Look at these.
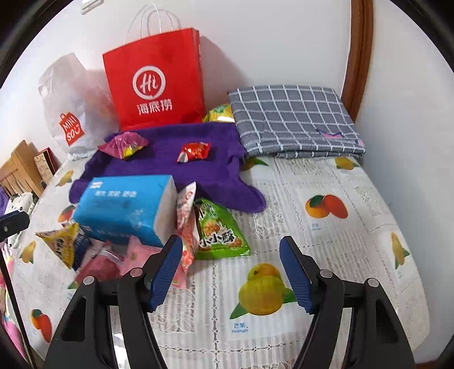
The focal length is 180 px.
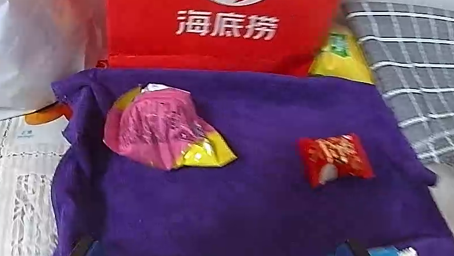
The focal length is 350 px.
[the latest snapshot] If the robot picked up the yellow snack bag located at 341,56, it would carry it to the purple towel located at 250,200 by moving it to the left in the frame.
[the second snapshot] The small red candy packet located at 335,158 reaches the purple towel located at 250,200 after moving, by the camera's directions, 3 inches to the left, 1 inch down and 1 inch back.
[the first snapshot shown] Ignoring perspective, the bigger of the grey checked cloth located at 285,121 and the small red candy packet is the grey checked cloth.
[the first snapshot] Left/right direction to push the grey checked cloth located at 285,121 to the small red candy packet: left.
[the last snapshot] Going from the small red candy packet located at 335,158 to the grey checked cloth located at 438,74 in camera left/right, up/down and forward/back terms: 8 inches to the right, 5 inches up and 4 inches forward.
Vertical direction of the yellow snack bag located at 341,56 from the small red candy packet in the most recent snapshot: up
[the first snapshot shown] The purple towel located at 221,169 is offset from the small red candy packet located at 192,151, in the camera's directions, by 2 inches to the right, 1 inch down and 1 inch back.
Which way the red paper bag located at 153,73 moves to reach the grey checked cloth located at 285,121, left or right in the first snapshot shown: right.
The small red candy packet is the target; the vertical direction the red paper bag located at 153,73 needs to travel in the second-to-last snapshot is down.
